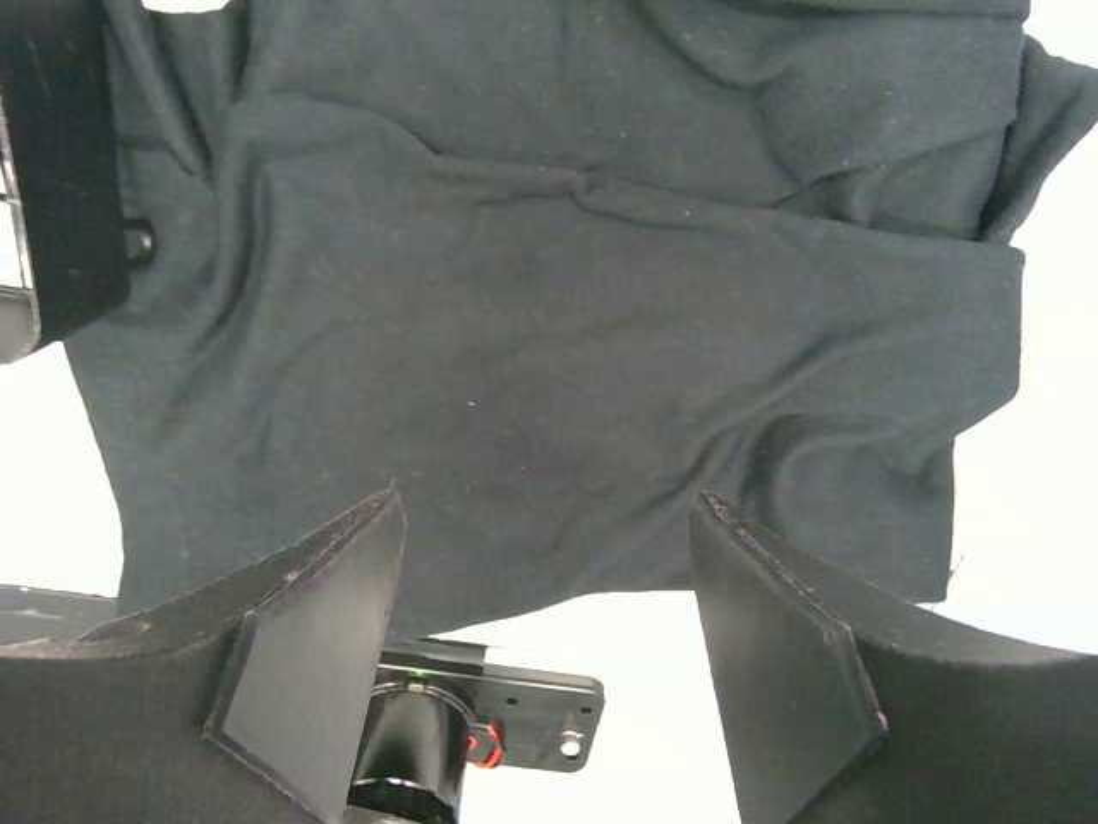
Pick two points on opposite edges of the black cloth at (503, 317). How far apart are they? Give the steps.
Physical span ≈ 31.9 cm
Edges: (110, 317), (1018, 317)
Apparent span = 1018 − 110 = 908 px
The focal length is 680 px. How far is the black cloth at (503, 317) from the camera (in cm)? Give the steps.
Depth = focal length × physical span ÷ apparent span = 680 × 31.9 ÷ 908 = 23.9 cm
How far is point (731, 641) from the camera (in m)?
0.115
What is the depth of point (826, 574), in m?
0.097
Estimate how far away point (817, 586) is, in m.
0.092
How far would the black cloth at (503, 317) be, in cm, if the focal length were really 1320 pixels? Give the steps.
Depth = focal length × physical span ÷ apparent span = 1320 × 31.9 ÷ 908 = 46.4 cm
